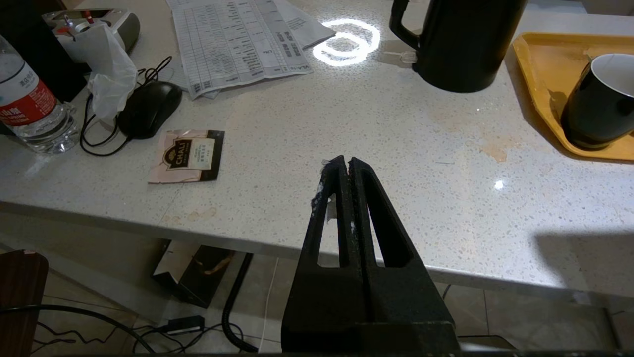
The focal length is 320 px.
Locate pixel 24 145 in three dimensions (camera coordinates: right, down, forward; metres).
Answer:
(-0.423, -0.053, 0.454)

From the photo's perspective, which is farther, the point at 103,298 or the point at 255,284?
the point at 255,284

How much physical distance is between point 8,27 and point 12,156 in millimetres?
168

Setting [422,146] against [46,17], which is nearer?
[422,146]

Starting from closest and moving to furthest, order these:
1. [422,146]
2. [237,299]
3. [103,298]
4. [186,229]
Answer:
[186,229] < [422,146] < [103,298] < [237,299]

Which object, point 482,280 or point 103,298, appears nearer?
point 482,280

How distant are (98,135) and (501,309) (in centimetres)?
125.7

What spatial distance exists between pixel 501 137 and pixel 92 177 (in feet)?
1.853

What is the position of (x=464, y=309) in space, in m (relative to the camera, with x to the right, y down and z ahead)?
(0.501, 0.439, 1.111)

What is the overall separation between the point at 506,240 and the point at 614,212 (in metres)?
0.147

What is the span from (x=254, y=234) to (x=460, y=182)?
267 millimetres

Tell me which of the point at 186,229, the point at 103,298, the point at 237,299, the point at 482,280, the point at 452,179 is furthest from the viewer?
the point at 237,299

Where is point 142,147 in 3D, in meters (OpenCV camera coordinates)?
(-0.248, -0.049, 0.448)

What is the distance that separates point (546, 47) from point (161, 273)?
3.528 ft

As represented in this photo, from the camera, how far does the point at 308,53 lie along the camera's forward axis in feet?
1.906

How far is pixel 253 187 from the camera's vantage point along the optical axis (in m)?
0.411

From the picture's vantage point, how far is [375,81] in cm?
53.5

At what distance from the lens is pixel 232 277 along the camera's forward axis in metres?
1.204

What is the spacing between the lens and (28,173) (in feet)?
1.395

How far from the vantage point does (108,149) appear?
44.6 centimetres

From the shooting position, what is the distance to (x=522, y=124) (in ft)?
1.560

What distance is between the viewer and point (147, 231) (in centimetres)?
39.3

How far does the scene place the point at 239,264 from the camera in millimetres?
1233
